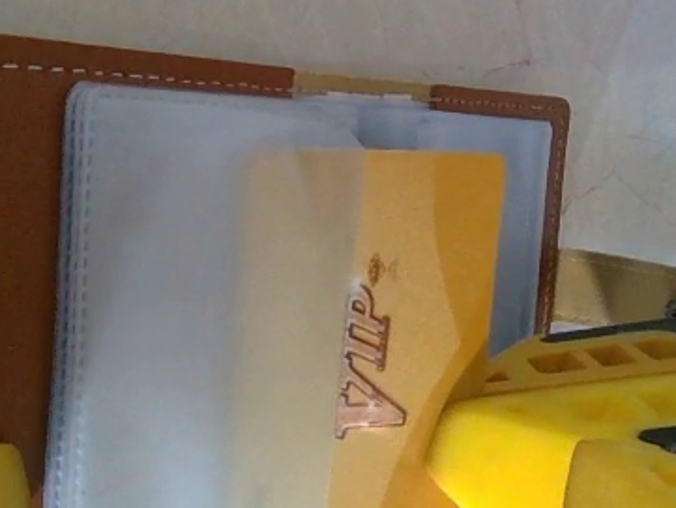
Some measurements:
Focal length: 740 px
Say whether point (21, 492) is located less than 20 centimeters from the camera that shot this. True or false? True.
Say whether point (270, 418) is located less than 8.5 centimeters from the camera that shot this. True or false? False.
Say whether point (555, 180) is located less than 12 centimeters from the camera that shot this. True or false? False.
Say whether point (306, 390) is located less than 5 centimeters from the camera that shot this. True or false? False.
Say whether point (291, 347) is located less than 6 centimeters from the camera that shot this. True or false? False.
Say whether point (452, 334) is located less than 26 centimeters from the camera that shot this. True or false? True.
